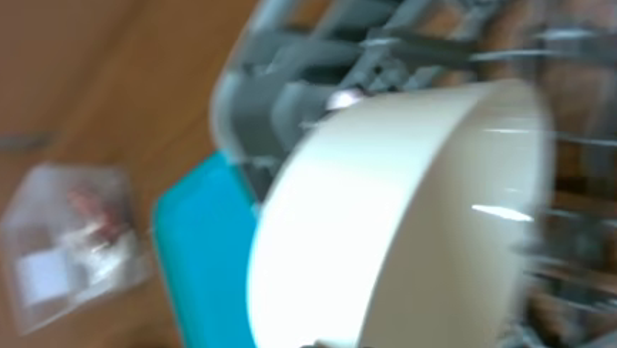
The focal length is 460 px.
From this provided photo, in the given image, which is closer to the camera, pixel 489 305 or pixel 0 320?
pixel 489 305

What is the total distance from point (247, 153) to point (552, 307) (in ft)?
0.621

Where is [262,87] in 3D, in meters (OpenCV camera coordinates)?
(-0.027, -0.051, 0.282)

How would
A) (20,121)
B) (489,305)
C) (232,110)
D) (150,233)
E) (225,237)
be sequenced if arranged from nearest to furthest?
(489,305)
(232,110)
(225,237)
(150,233)
(20,121)

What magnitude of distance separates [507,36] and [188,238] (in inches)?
15.57

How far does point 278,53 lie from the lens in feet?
0.877

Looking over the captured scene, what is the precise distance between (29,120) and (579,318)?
880 mm

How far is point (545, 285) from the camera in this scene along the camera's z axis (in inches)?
9.23

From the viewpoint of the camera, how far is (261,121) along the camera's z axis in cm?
29.3

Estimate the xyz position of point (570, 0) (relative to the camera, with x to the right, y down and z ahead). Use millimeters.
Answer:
(127, -83, 220)

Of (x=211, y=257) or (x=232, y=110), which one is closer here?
(x=232, y=110)

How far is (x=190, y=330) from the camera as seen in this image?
53.1cm

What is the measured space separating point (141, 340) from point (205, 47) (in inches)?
16.93

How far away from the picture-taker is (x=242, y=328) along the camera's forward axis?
1.506ft

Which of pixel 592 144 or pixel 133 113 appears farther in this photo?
pixel 133 113

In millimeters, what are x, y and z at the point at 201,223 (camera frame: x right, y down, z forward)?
(-113, 53, 498)

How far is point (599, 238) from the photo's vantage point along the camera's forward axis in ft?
0.705

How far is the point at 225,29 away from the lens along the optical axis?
441 millimetres

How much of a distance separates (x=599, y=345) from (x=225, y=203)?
33.7 centimetres

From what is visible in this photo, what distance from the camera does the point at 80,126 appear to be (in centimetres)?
75.2

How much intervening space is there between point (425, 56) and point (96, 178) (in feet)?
1.692

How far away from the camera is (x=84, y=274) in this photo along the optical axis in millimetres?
632

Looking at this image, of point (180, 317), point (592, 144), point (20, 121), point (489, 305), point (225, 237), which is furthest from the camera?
point (20, 121)
